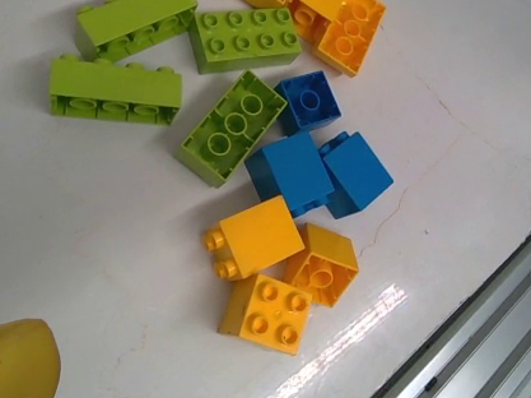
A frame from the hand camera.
Q1. Which direction, right or left, would the long green lego near (222,142) travel in this view if relocated farther from the gripper on the same side?
A1. left

Q2. To slide the green brick near (127,24) toward the small blue brick near (287,167), which way should I push it, right or left, from the camera's view?
A2. right

Q3. Sweeping right in the camera image, does the gripper travel toward or away from the long green lego near (222,142)?
A3. away from

Q4. With x increasing rightward in the image, would sorting the list [the small blue brick near (287,167), the green brick near (127,24)] by descending x leave it unchanged?
A4. yes

